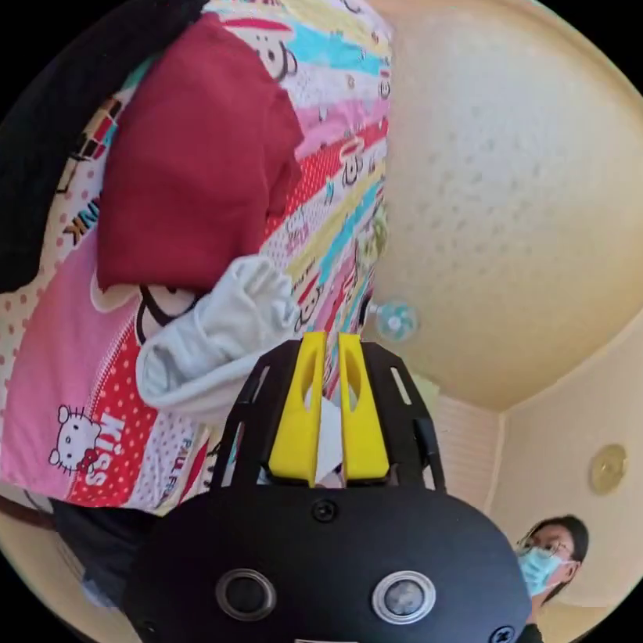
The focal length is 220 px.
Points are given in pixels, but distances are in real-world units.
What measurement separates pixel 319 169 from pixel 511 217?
48.67 inches

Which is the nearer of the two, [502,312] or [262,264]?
[262,264]

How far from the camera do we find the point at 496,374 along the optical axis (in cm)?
202.8

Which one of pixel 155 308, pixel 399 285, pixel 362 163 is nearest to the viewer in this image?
pixel 155 308

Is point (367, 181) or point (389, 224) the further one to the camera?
point (389, 224)

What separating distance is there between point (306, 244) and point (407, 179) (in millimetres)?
985

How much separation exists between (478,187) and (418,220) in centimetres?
46.1

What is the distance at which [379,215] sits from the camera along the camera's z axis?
4.062 feet

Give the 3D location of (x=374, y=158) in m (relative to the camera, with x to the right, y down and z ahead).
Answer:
(0.252, -0.829, 0.928)

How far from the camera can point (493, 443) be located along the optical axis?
207.8cm

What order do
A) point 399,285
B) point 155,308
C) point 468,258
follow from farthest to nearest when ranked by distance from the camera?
point 399,285, point 468,258, point 155,308

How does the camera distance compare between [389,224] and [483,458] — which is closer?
[389,224]

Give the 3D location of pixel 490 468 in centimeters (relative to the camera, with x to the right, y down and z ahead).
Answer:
(217.5, 187.3, 191.1)

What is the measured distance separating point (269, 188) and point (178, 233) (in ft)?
0.623

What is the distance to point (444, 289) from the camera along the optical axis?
1642mm

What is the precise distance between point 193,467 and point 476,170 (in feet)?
5.536

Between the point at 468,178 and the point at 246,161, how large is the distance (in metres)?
1.303

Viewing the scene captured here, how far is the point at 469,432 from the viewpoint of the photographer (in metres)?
2.244

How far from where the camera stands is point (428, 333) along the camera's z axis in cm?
214.7

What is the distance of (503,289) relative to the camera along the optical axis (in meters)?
1.333

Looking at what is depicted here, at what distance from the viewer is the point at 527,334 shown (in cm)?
145.4

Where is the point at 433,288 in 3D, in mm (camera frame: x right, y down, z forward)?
(929, -289, 1687)

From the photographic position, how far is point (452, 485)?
191.7 centimetres
